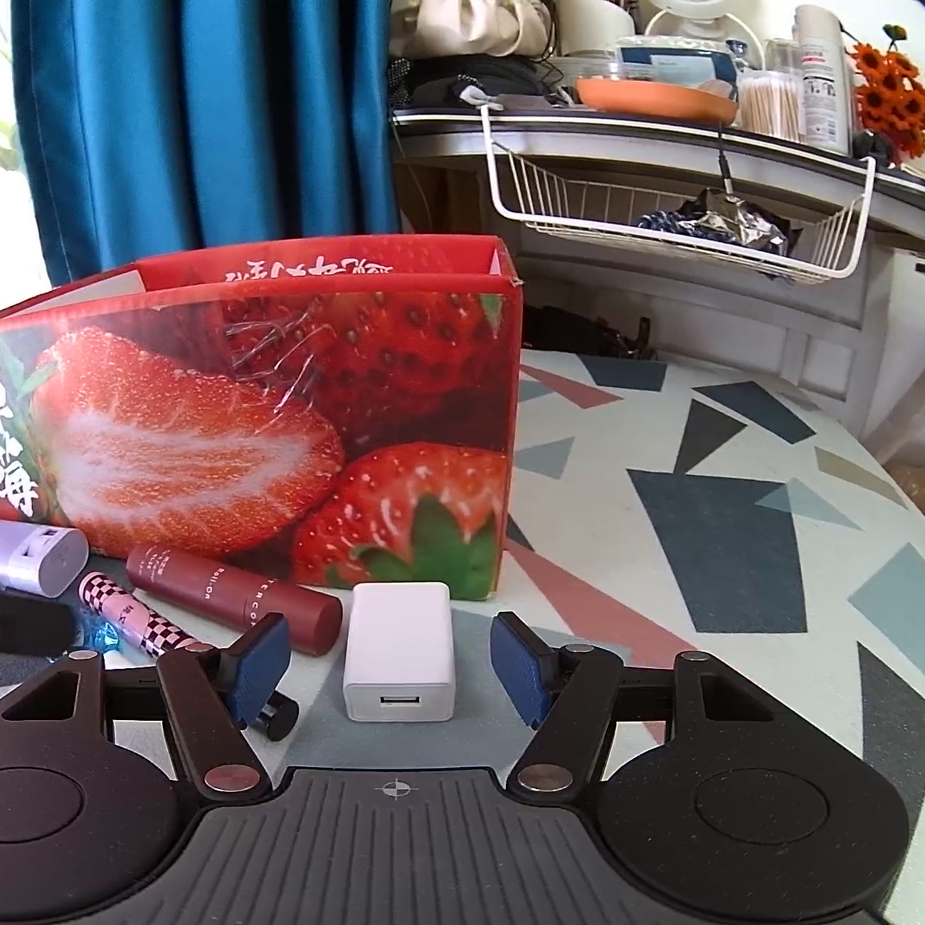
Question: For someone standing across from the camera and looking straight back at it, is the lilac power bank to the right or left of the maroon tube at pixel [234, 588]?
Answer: right

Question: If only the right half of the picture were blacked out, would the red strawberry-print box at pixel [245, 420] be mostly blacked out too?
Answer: no

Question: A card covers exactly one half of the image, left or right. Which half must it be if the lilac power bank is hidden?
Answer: left

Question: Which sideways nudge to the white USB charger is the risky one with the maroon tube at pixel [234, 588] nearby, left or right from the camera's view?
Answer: left

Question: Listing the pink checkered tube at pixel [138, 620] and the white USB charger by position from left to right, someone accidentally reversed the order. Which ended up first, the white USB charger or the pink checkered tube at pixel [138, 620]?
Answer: the white USB charger

